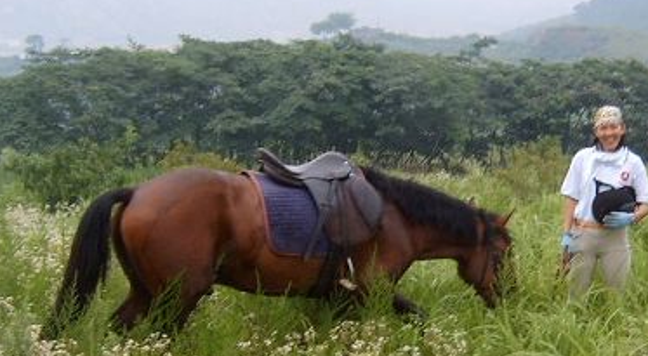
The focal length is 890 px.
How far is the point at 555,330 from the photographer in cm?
485

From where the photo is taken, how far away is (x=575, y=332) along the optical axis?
477cm

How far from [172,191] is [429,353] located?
1.56 m

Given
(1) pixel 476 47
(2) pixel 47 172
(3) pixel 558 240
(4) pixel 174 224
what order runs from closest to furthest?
(4) pixel 174 224 < (3) pixel 558 240 < (2) pixel 47 172 < (1) pixel 476 47

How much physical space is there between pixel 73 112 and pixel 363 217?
14.3 meters

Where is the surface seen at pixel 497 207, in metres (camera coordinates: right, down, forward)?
(1.75, 0.30, 8.91)

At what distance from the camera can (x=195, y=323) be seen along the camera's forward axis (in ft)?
15.8

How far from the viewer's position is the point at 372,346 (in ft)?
13.5

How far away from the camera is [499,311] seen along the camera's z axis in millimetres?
5303

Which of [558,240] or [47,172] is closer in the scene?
[558,240]

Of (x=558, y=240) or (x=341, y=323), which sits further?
(x=558, y=240)

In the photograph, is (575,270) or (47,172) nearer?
(575,270)

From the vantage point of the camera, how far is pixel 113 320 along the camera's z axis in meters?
4.67

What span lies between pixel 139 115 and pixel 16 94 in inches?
95.4

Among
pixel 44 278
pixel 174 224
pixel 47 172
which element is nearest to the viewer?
pixel 174 224

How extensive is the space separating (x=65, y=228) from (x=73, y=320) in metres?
3.28

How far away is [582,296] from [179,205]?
250cm

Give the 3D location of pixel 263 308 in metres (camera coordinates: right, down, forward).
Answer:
(-0.35, 0.75, 5.16)

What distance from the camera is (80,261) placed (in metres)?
4.56

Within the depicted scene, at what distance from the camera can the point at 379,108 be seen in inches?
819

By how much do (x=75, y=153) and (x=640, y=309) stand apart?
26.7ft

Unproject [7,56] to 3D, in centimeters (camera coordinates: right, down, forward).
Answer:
(-2096, -808, 6053)

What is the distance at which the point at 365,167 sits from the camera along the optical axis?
543 cm
